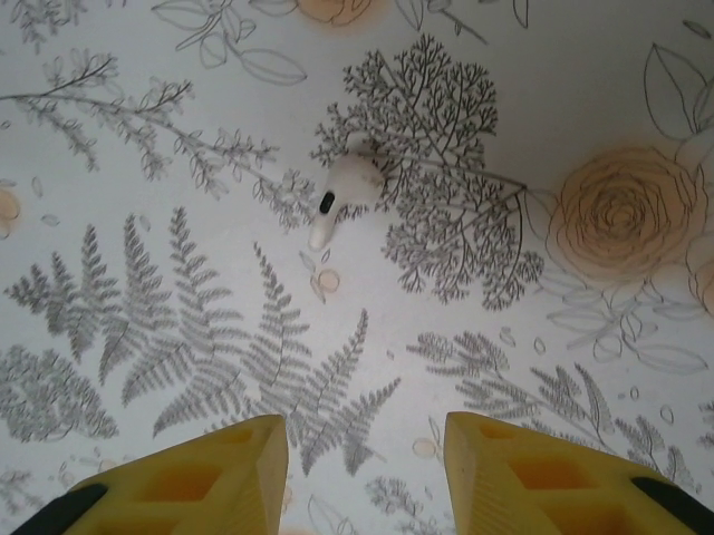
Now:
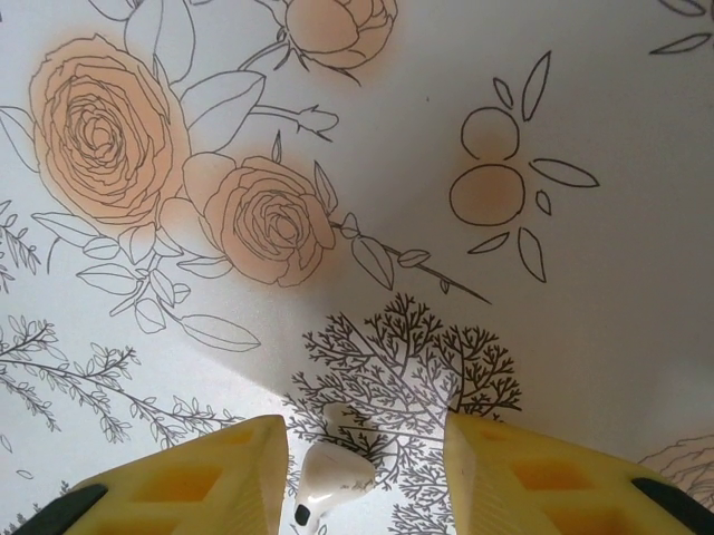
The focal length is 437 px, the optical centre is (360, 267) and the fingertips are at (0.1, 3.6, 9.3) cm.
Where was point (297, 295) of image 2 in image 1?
[345, 34]
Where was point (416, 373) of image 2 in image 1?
[425, 103]
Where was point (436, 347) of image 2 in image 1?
[444, 80]
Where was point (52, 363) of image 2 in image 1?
[107, 99]
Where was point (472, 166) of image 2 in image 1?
out of view
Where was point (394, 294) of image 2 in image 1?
[420, 34]
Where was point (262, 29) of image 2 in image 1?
out of view
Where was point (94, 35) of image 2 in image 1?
out of view
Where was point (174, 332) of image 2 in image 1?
[232, 67]
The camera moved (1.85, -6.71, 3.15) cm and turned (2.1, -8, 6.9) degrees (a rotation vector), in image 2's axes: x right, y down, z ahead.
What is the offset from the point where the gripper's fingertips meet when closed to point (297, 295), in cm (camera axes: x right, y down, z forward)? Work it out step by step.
Match in image 1: (345, 34)
Lens distortion: small
Without the rotation = (345, 34) rotated by (-2.1, 8, -6.9) degrees = (379, 54)
Parallax in y = 54 - 295 = -241 px
Pixels from centre = 54 - 267 = -213 px
Depth = (focal length · move down - pixels from centre · move ahead) / parallax = (437 · (-6.71) - (-213) · 3.15) / (-241) = (-2932.27 - (-670.95)) / (-241) = -2261.32 / (-241) = 9.4 cm
Right of the camera = (x - centre x) · depth / focal length = (297 - 360) · 9.4 / 437 = -1.4 cm
Down from the camera = (y - centre y) · depth / focal length = (295 - 267) · 9.4 / 437 = 0.6 cm
Offset = (right, down, depth) - fingertips = (-1.4, 0.6, 9.4) - (0.1, 3.6, 9.3) = (-1.5, -3.0, 0.1) cm
Would the fingertips close on that exact spot? no
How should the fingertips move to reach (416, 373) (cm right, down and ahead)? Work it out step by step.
Match in image 1: (425, 103)
Lens distortion: small
Without the rotation = (425, 103) rotated by (-2.1, 8, -6.9) degrees = (468, 106)
Parallax in y = 106 - 373 = -267 px
Pixels from centre = 106 - 267 = -161 px
Depth = (focal length · move down - pixels from centre · move ahead) / parallax = (437 · (-6.71) - (-161) · 3.15) / (-267) = (-2932.27 - (-507.15)) / (-267) = -2425.12 / (-267) = 9.1 cm
Right of the camera = (x - centre x) · depth / focal length = (416 - 360) · 9.1 / 437 = 1.2 cm
Down from the camera = (y - centre y) · depth / focal length = (373 - 267) · 9.1 / 437 = 2.2 cm
Offset = (right, down, depth) - fingertips = (1.2, 2.2, 9.1) - (0.1, 3.6, 9.3) = (1.1, -1.4, -0.2) cm
Would the fingertips close on that exact spot? maybe
